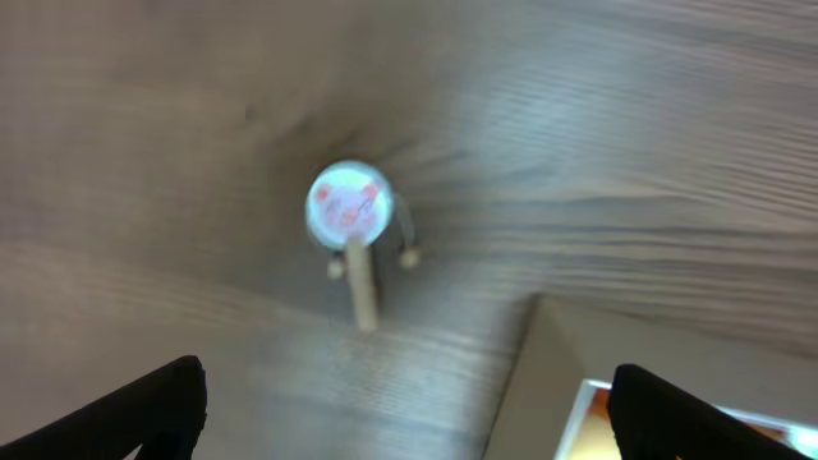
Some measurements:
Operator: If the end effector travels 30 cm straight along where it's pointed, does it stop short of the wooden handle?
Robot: no
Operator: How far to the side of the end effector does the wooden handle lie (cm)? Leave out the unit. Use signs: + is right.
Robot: -3.3
